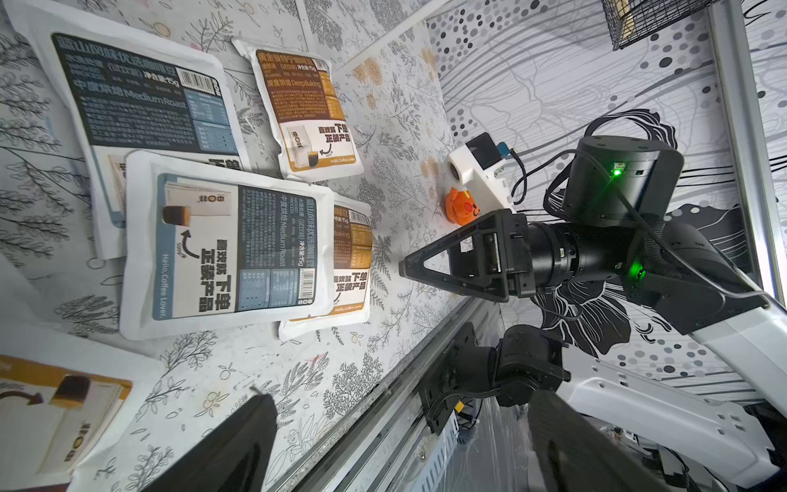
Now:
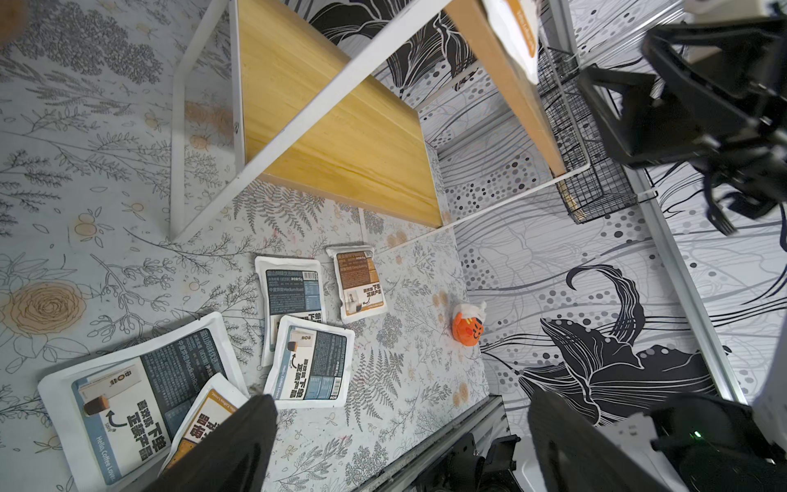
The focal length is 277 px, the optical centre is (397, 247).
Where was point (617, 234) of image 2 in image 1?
[664, 62]
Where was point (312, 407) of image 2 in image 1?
[250, 324]
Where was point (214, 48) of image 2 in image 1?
out of view
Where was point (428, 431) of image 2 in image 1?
[427, 328]
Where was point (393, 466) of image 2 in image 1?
[389, 376]
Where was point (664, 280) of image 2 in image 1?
[715, 120]
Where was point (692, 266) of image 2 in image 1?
[760, 95]
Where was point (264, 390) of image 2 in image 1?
[117, 308]
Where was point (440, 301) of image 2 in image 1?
[430, 171]
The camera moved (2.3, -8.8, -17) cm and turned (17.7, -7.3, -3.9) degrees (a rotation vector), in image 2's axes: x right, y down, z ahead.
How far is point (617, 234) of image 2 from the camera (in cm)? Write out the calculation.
In image 1: (664, 62)
Lens distortion: small, but non-square pixels can throw off triangulation
Depth ≈ 64.8 cm
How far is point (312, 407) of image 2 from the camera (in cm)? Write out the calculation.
In image 1: (250, 324)
Lens distortion: small, but non-square pixels can throw off triangulation
Depth ≈ 35.7 cm
